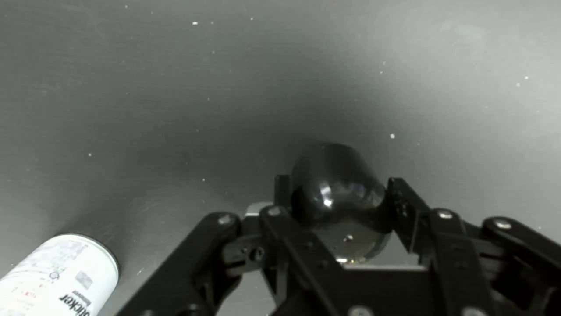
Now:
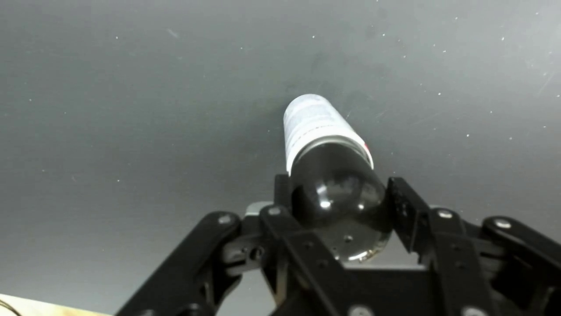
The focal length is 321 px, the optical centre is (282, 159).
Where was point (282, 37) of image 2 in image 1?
[38, 141]
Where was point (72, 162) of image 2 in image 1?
out of view
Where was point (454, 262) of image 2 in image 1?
on the gripper
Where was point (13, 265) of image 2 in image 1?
out of view
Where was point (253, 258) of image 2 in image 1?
on the gripper
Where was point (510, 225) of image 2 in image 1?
on the gripper
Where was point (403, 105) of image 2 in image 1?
hidden
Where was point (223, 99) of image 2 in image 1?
out of view
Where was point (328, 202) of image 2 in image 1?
moved
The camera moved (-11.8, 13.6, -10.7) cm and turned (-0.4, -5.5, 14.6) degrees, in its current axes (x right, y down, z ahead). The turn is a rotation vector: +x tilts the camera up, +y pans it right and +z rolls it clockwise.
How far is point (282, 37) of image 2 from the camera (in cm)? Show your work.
Match in image 1: (38, 141)
Lens distortion: small
Without the rotation = (38, 141) rotated by (0.4, 5.5, -14.6) degrees = (86, 194)
Disparity in x = 86 - 282 = -196 px
Pixels from centre = 86 - 282 = -196 px
Depth = (focal length * move right - pixels from centre * move ahead) / disparity = (321 * (-11.8) - (-196) * (-10.7)) / (-196) = (-3787.8 - 2097.2) / (-196) = -5885 / (-196) = 30.0 cm
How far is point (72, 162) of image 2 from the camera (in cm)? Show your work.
Match in image 1: out of view, so can't triangulate
Estimated depth: about 34.1 cm
